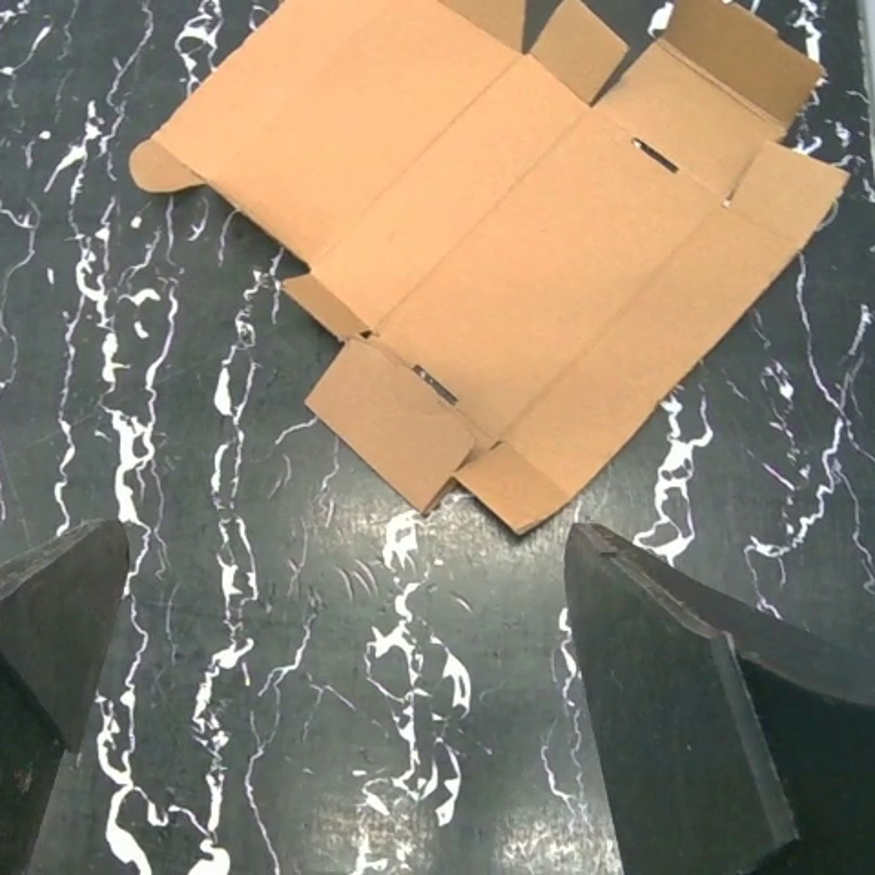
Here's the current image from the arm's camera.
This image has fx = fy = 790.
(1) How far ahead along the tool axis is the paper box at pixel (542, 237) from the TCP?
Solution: about 0.277 m
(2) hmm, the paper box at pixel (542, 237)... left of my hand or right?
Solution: right
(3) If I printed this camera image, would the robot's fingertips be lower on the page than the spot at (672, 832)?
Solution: no
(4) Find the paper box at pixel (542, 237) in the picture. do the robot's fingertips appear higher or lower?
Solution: lower
